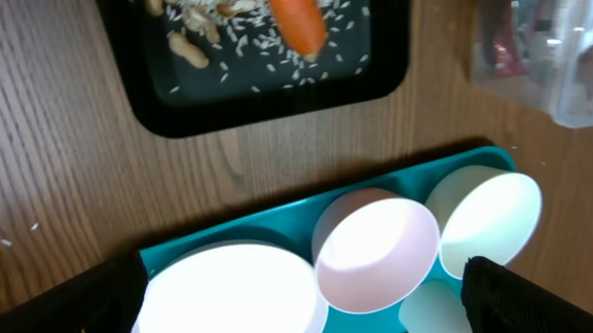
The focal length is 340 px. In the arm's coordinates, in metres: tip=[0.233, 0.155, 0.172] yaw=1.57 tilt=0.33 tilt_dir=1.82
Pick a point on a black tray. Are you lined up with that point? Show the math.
Black tray: at (209, 107)
Spot straight below the gripper: (236, 124)
Error right in the picture ≈ -0.016 m
Error up in the picture ≈ 0.006 m
Picture right, in the arm's axes = (cos(yaw), sin(yaw)) = (cos(1.57), sin(1.57)) = (0.001, 1.000)
Picture up, in the arm's axes = (-sin(yaw), cos(yaw)) = (-1.000, 0.001)
Move = error right × picture right + error up × picture up = -0.016 × (0.001, 1.000) + 0.006 × (-1.000, 0.001) = (-0.006, -0.016) m
Target = tip + move = (0.233, 0.155) + (-0.006, -0.016) = (0.227, 0.139) m
Distance to move = √((-0.006)² + (-0.016)²) = 0.017 m
Lined up (within 0.02 m)? 0.017 < 0.02, so yes
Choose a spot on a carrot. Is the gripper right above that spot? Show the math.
Carrot: at (296, 10)
Spot straight below the gripper: (236, 124)
Error right in the picture ≈ 0.042 m
Error up in the picture ≈ 0.072 m
Picture right, in the arm's axes = (cos(yaw), sin(yaw)) = (cos(1.57), sin(1.57)) = (0.001, 1.000)
Picture up, in the arm's axes = (-sin(yaw), cos(yaw)) = (-1.000, 0.001)
Move = error right × picture right + error up × picture up = 0.042 × (0.001, 1.000) + 0.072 × (-1.000, 0.001) = (-0.072, 0.042) m
Target = tip + move = (0.233, 0.155) + (-0.072, 0.042) = (0.161, 0.197) m
Distance to move = √((-0.072)² + 0.042²) = 0.083 m
Lined up (within 0.02 m)? 0.083 ≥ 0.02, so no
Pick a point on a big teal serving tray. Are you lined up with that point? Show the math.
Big teal serving tray: at (282, 225)
Spot straight below the gripper: (236, 124)
Error right in the picture ≈ 0.037 m
Error up in the picture ≈ -0.106 m
Picture right, in the arm's axes = (cos(yaw), sin(yaw)) = (cos(1.57), sin(1.57)) = (0.001, 1.000)
Picture up, in the arm's axes = (-sin(yaw), cos(yaw)) = (-1.000, 0.001)
Move = error right × picture right + error up × picture up = 0.037 × (0.001, 1.000) + (-0.106) × (-1.000, 0.001) = (0.106, 0.037) m
Target = tip + move = (0.233, 0.155) + (0.106, 0.037) = (0.339, 0.192) m
Distance to move = √(0.106² + 0.037²) = 0.112 m
Lined up (within 0.02 m)? 0.112 ≥ 0.02, so no
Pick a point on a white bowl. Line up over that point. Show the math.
White bowl: at (483, 201)
Spot straight below the gripper: (236, 124)
Error right in the picture ≈ 0.247 m
Error up in the picture ≈ -0.108 m
Picture right, in the arm's axes = (cos(yaw), sin(yaw)) = (cos(1.57), sin(1.57)) = (0.001, 1.000)
Picture up, in the arm's axes = (-sin(yaw), cos(yaw)) = (-1.000, 0.001)
Move = error right × picture right + error up × picture up = 0.247 × (0.001, 1.000) + (-0.108) × (-1.000, 0.001) = (0.108, 0.247) m
Target = tip + move = (0.233, 0.155) + (0.108, 0.247) = (0.341, 0.402) m
Distance to move = √(0.108² + 0.247²) = 0.270 m
Already lined up (within 0.02 m)? 0.270 ≥ 0.02, so no
